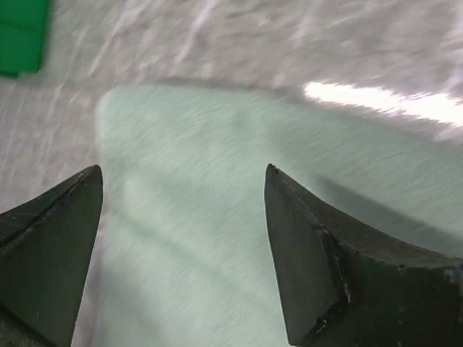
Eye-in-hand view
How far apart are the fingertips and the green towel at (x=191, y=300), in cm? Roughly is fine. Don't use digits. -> eleven centimetres
